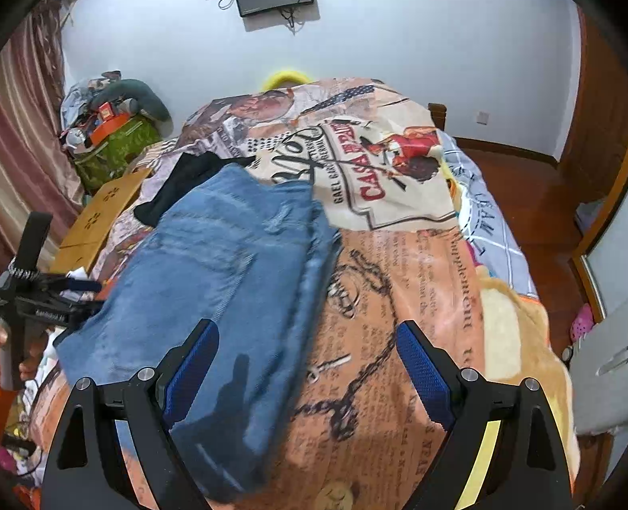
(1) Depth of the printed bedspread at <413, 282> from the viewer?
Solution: It's about 27.0 cm away.
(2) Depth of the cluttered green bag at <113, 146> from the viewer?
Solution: It's about 101.9 cm away.
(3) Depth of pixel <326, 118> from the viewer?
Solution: It's about 53.1 cm away.
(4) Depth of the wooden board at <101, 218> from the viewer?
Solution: It's about 57.1 cm away.
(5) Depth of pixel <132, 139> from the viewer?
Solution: It's about 114.4 cm away.
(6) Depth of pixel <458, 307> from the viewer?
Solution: It's about 23.0 cm away.
